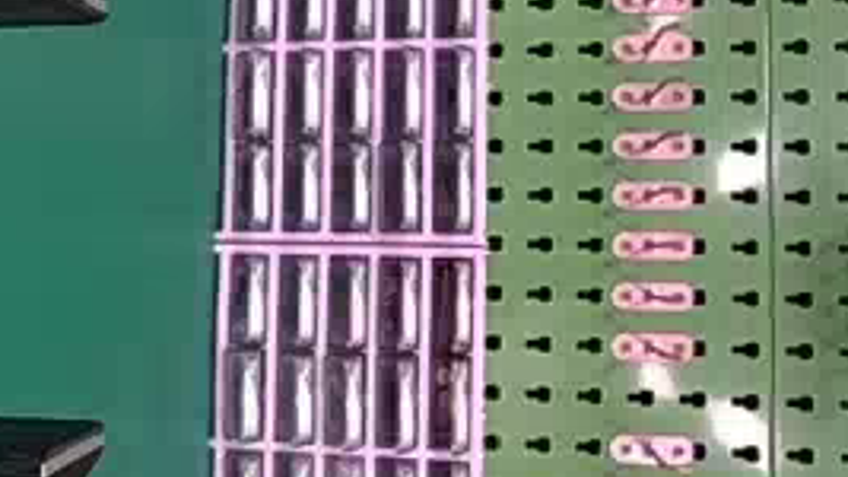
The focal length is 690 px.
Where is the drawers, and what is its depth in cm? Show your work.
Position in the image: (354, 249)
Edge pixels: (219, 222), (482, 225)
Apparent span = √((482 − 219)² + (225 − 222)²) = 263 px
True span ≈ 21.9 cm
Depth = focal length × true span / apparent span = 690 × 21.9 / 263 = 57.5 cm
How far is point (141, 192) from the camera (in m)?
0.45
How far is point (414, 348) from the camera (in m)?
0.55
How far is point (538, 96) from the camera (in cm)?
71.6
